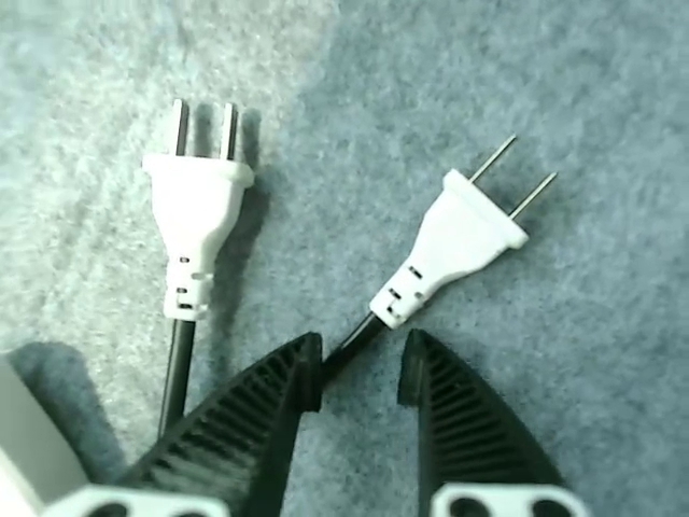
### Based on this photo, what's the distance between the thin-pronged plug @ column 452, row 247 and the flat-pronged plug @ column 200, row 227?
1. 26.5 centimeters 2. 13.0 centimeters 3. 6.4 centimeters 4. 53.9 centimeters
3

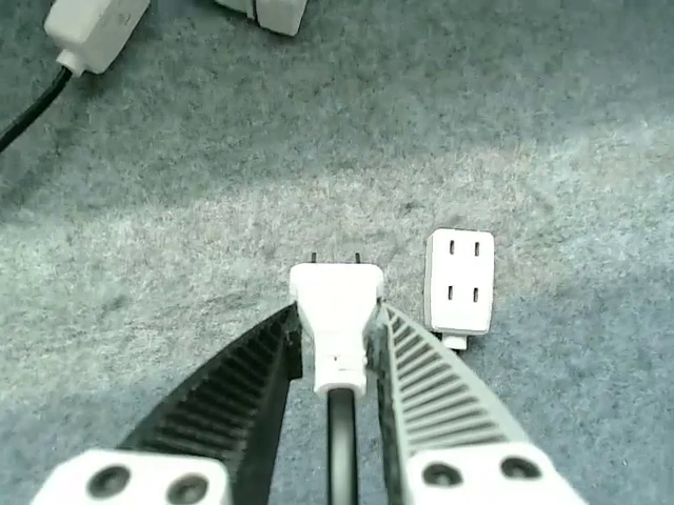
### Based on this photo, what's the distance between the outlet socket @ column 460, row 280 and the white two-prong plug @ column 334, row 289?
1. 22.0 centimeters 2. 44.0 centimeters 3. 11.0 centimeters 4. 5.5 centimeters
3

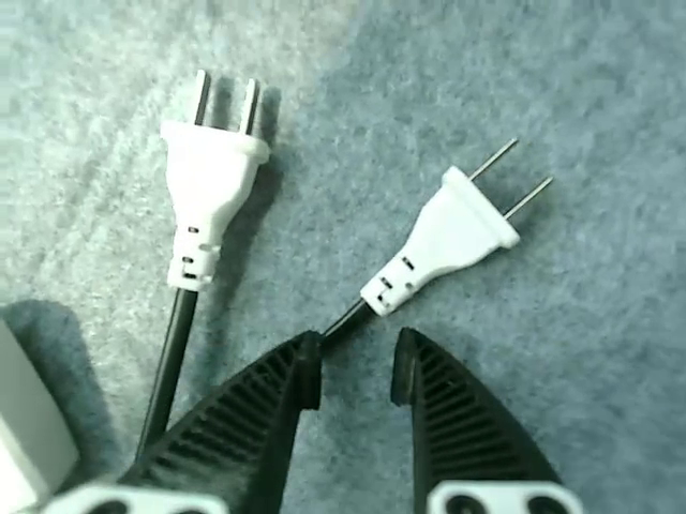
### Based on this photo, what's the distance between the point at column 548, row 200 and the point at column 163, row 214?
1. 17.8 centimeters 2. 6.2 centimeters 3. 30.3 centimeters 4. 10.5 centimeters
4

